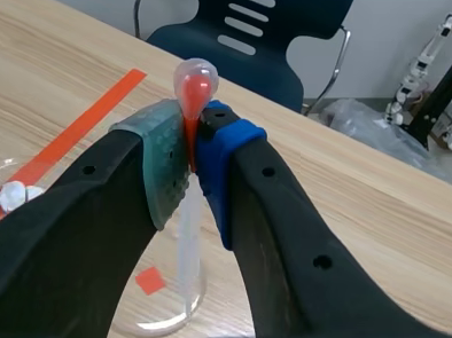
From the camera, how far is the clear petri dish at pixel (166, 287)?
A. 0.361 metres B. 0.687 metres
A. 0.361 metres
